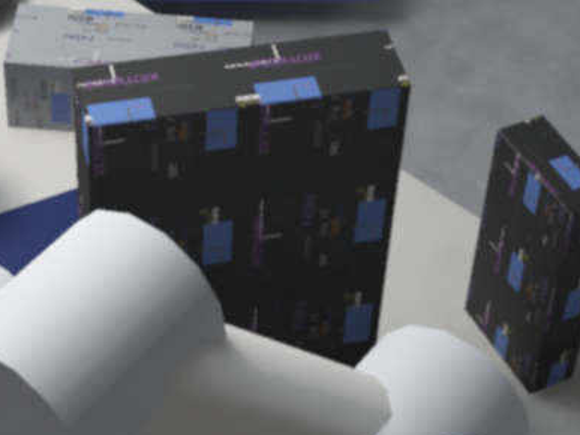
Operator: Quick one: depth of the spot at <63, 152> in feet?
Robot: approximately 4.6ft
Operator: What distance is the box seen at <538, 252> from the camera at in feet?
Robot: approximately 3.9ft
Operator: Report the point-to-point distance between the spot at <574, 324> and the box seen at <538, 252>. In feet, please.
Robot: approximately 0.2ft
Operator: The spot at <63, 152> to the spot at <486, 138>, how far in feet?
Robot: approximately 3.9ft
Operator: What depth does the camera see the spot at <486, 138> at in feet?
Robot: approximately 8.2ft
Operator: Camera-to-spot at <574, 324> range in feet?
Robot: approximately 4.0ft
